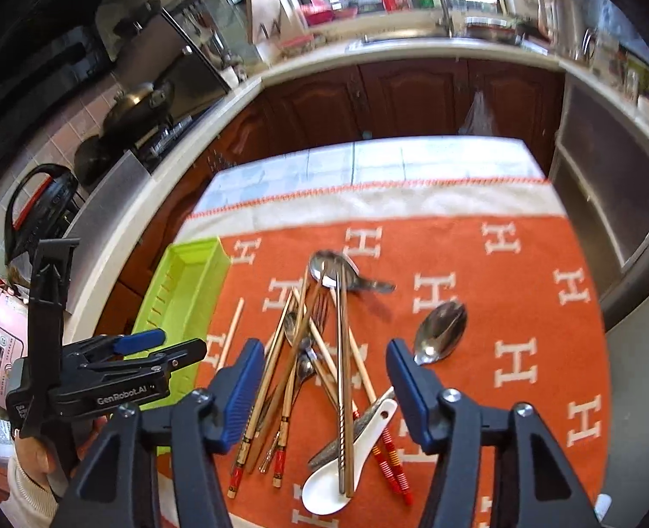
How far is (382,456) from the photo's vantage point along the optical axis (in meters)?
0.180

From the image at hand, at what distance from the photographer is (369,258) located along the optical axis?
0.307 meters

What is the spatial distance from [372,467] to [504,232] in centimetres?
29.5

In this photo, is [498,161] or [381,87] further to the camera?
[381,87]

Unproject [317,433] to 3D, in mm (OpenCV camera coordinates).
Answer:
(-6, 158, 211)

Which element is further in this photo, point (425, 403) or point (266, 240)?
point (266, 240)

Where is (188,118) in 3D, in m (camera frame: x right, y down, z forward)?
(-0.459, -0.498, 0.711)

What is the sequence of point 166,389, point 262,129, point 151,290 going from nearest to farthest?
point 166,389
point 151,290
point 262,129

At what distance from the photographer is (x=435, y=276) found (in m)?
0.268

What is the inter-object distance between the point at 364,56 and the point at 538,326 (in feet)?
2.850

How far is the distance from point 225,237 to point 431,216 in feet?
1.045

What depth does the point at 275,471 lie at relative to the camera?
19.2cm

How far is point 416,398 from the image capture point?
7.6 centimetres

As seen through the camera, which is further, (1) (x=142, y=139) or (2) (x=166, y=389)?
(1) (x=142, y=139)

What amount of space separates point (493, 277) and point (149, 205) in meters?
0.587

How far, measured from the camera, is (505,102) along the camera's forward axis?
2.050 feet

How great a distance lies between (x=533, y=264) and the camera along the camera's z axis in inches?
9.18

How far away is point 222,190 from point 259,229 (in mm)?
201

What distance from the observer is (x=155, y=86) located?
47.9 cm

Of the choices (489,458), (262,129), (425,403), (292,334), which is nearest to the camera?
(425,403)

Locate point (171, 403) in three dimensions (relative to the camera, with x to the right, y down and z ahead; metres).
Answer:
(-0.174, 0.156, 0.232)

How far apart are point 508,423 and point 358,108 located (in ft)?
3.229

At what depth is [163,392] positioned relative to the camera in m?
0.125
